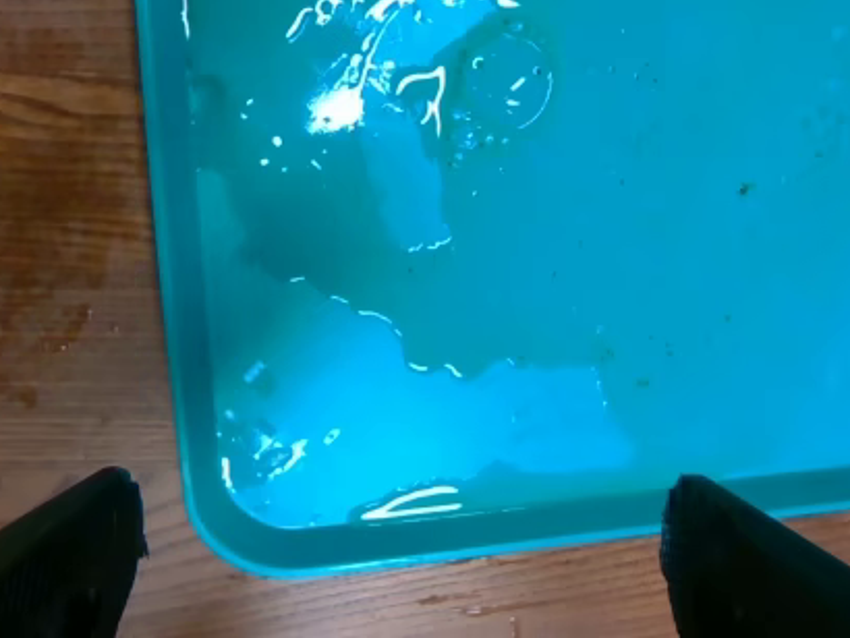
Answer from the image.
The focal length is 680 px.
To be in line with the turquoise tray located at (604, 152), the fingertips should slide 8.4 cm to the right.
Counting only the direction the gripper points, the turquoise tray is ahead of the jaw tips by 20.3 cm.
